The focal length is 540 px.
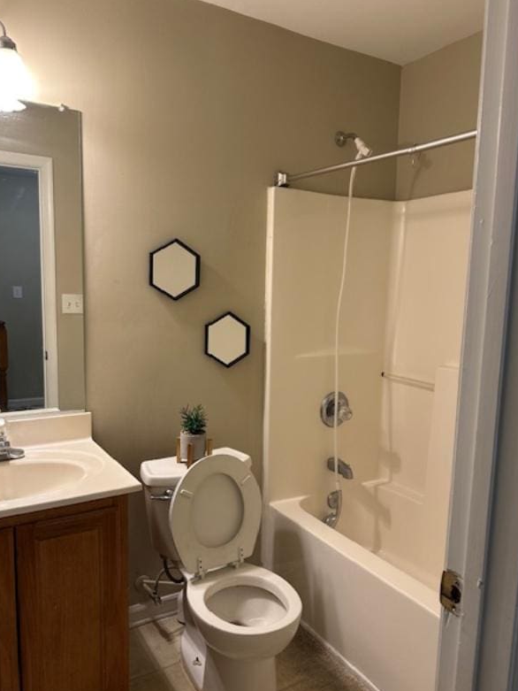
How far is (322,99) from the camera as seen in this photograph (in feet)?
8.25

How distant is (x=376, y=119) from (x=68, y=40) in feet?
4.80

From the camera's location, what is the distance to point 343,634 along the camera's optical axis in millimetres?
2082

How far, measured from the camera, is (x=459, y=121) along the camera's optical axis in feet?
8.16

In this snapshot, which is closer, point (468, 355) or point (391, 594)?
point (468, 355)

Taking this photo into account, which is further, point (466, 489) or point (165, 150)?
point (165, 150)

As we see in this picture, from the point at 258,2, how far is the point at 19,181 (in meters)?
1.18

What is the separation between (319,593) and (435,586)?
0.55m

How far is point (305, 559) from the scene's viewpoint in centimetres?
226

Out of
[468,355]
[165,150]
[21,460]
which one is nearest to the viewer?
[468,355]

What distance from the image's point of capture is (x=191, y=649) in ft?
6.58

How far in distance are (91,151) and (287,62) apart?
100 centimetres

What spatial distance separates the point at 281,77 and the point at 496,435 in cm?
215

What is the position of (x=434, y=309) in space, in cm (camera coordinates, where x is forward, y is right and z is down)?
(256, 83, -17)

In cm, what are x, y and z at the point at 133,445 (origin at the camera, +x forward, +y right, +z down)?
(221, -52, 41)

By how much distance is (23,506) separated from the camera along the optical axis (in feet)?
4.78

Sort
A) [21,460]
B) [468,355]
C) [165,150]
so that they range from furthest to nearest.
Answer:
[165,150] → [21,460] → [468,355]

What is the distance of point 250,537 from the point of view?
6.74ft

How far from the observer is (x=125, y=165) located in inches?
81.8

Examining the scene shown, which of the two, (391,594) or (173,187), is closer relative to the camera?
(391,594)

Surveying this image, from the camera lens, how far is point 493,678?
70 centimetres

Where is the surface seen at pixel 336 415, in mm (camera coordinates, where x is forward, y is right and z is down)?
(2613, 374, 339)

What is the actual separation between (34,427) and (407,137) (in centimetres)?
221
